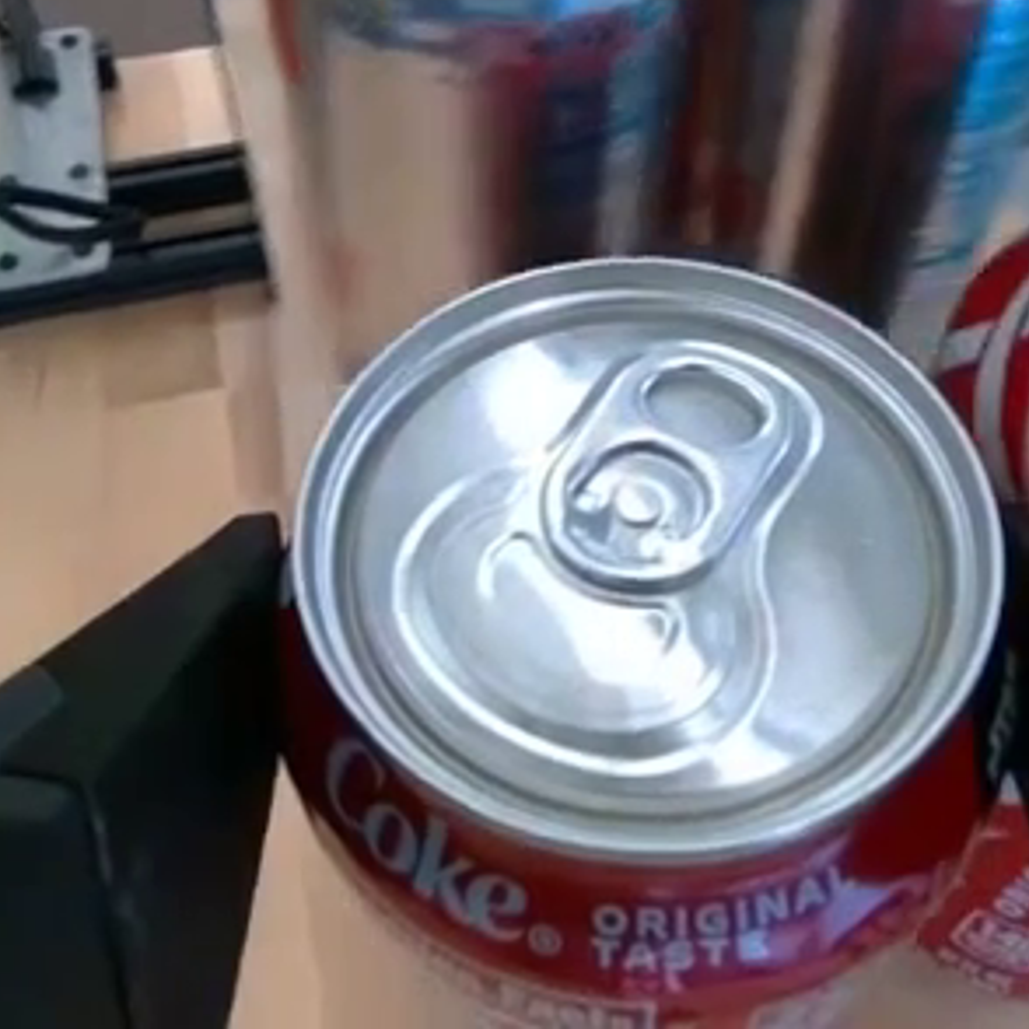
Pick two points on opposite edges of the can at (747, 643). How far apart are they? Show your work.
Real size: about 5.4 cm
Opposite edges: (285, 643), (1006, 643)
Apparent size = 1006 - 285 = 721 px
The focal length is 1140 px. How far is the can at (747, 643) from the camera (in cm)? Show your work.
Depth = focal length * real size / apparent size = 1140 * 5.4 / 721 = 8.5 cm
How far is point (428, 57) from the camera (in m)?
0.14
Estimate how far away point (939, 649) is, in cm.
8.4
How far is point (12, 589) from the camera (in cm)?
39.6
